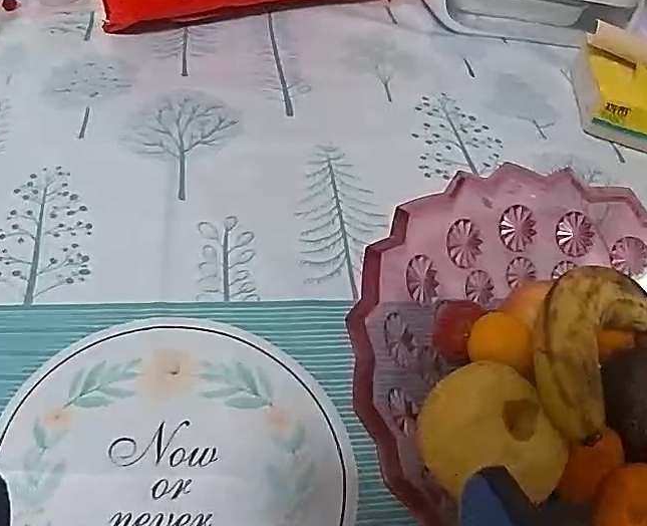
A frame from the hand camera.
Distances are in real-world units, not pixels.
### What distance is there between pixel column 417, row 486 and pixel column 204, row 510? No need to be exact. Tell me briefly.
Just about 12 cm.

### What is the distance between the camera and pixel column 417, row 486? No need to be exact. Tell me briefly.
Estimated at 25 cm.

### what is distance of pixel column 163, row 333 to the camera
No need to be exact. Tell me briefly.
35 cm from the camera.

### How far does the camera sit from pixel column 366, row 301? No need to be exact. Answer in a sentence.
The depth is 30 cm.

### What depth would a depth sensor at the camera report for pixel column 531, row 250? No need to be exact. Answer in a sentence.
The depth is 38 cm.

